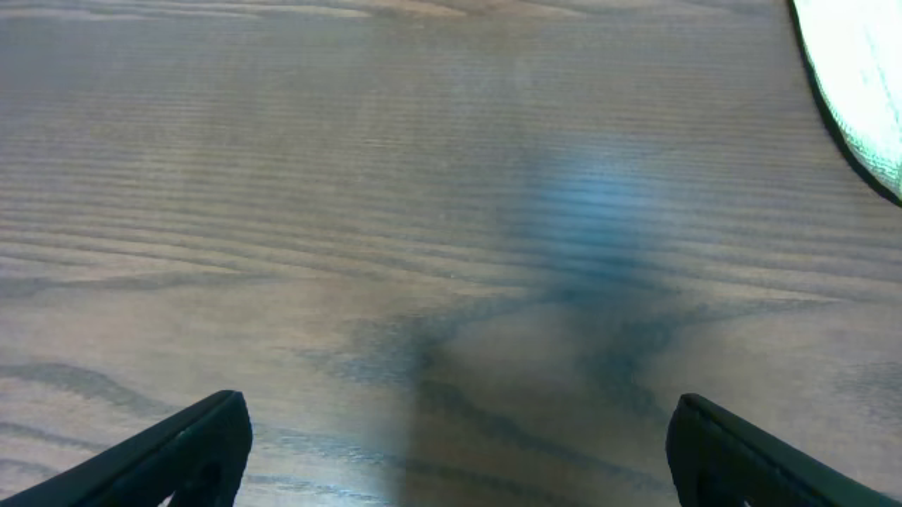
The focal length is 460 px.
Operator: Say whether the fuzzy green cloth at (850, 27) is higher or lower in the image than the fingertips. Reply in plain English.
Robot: In the image, the fuzzy green cloth at (850, 27) appears higher than the fingertips.
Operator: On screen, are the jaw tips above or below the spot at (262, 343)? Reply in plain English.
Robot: In the camera image, the jaw tips are below the spot at (262, 343).
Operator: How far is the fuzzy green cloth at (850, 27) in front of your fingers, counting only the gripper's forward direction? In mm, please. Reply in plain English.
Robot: For the fingertips to be even with the fuzzy green cloth at (850, 27), the arm must advance 217 millimetres.
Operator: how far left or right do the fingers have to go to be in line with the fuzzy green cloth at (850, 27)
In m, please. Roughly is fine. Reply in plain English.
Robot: The lateral move that lines the hand up with the fuzzy green cloth at (850, 27) is 0.22 metres to the right.
